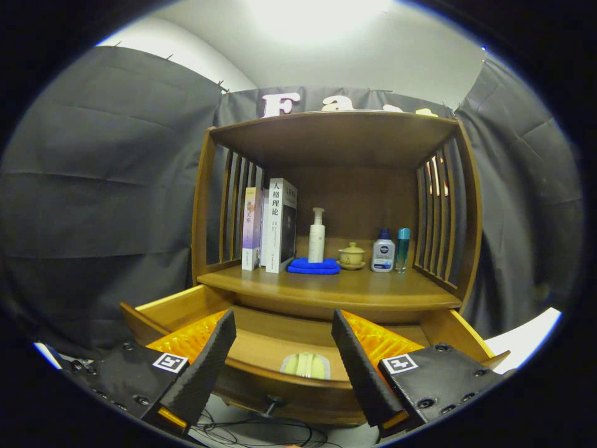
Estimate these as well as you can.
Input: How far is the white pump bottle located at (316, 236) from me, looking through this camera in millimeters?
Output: The camera sees the white pump bottle located at (316, 236) at a depth of 571 mm.
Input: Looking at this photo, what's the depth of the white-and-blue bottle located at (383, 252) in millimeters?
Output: Along the camera's viewing axis, the white-and-blue bottle located at (383, 252) is 523 mm out.
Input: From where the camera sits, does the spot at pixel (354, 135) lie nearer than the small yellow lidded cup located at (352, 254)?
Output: Yes.
